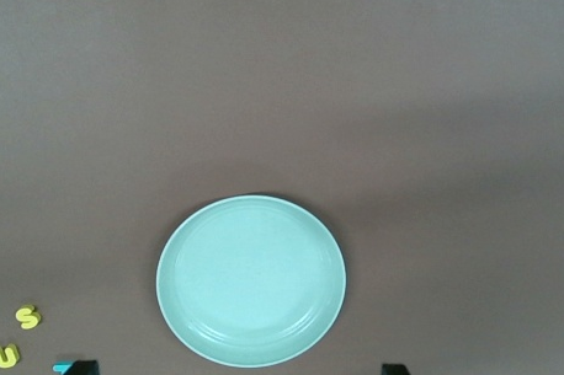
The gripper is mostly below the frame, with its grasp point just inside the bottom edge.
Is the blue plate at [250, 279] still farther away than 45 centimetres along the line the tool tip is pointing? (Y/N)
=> N.
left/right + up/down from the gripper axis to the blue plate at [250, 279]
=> Left 1.4 centimetres, down 6.7 centimetres.
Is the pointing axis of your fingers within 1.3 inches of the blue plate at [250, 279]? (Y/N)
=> N.
